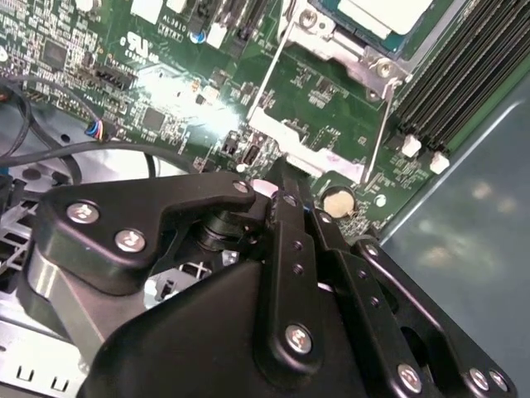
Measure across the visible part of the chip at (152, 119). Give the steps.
Physical size ≈ 1.1 cm
Opposite edges: (144, 115), (162, 124)
Size in pixels = sqrt((162 - 144)^2 + (124 - 115)^2) = 20 px
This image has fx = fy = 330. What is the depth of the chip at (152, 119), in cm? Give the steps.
Depth = focal length * physical size / size in pixels = 330 * 1.1 / 20 = 18.2 cm
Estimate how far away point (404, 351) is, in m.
0.073
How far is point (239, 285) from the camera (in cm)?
7.8
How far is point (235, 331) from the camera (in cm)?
6.6
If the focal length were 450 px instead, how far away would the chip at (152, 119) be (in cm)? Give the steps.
Depth = focal length * physical size / size in pixels = 450 * 1.1 / 20 = 24.8 cm
